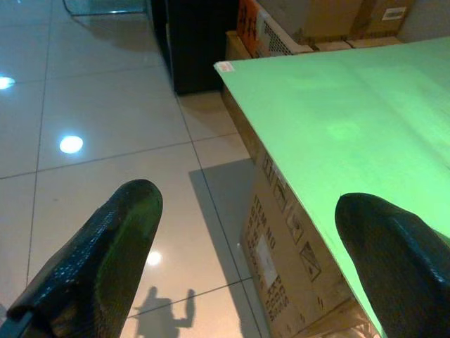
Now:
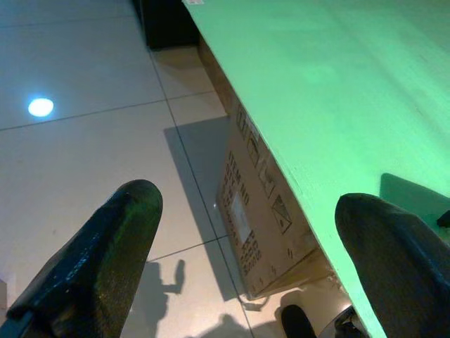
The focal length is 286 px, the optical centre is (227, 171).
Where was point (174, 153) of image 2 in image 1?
[198, 194]
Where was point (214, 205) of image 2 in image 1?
[238, 245]
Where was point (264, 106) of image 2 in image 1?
[294, 161]
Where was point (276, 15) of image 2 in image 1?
[301, 75]
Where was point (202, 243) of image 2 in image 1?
[225, 286]
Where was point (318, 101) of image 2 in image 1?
[344, 155]
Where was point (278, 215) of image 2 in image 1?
[307, 263]
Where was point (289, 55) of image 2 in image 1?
[315, 111]
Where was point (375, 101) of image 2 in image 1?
[400, 154]
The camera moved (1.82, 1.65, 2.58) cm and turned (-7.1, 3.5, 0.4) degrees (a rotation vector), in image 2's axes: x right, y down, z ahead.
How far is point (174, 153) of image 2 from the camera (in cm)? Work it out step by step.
Match in image 1: (198, 194)
Lens distortion: small
Corrected for the turn = (198, 194) rotated by (7.1, -3.5, -0.4) degrees = (180, 159)
Parallax in x = 180 - 174 = 6 px, too small to triangulate
Depth by eye ≈ 90.8 cm
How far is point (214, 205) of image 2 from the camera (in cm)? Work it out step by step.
Match in image 1: (238, 245)
Lens distortion: small
Corrected for the turn = (238, 245) rotated by (7.1, -3.5, -0.4) degrees = (221, 208)
Parallax in x = 221 - 214 = 7 px, too small to triangulate
Depth by eye ≈ 85.6 cm
